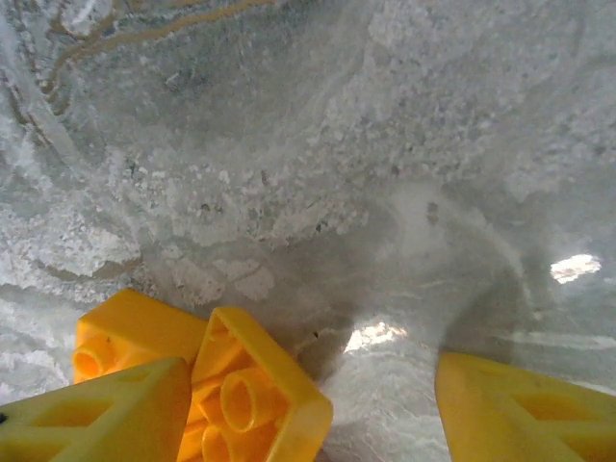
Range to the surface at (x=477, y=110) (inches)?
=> about 3.0 inches
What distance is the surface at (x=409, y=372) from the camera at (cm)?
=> about 9.9 centimetres
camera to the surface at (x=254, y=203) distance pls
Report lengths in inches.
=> about 3.7 inches
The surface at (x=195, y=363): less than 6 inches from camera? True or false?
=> true
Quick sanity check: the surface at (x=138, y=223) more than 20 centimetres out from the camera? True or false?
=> false
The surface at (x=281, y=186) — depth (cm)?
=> about 9.1 centimetres
